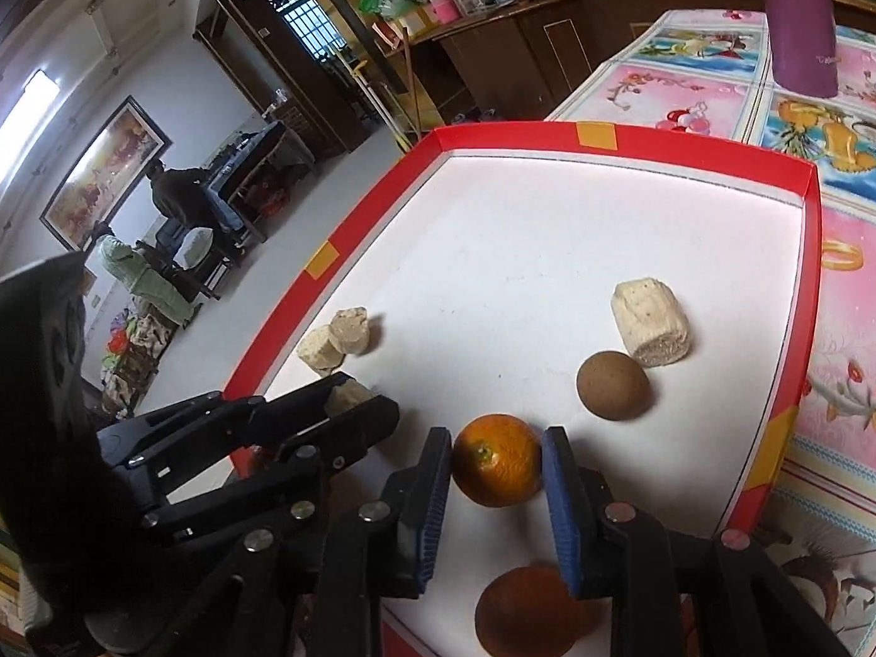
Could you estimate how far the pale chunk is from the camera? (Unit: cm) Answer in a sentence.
The camera is separated from the pale chunk by 11.9 cm.
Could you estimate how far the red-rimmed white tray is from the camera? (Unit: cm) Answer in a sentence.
The camera is separated from the red-rimmed white tray by 10.6 cm.
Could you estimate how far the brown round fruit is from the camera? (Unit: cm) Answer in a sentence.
The camera is separated from the brown round fruit by 11.8 cm.
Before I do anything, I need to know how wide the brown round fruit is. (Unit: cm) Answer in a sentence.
The true width of the brown round fruit is 2.3 cm.
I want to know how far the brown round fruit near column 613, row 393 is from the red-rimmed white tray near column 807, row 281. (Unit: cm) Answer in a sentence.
From the brown round fruit to the red-rimmed white tray it is 8.7 cm.
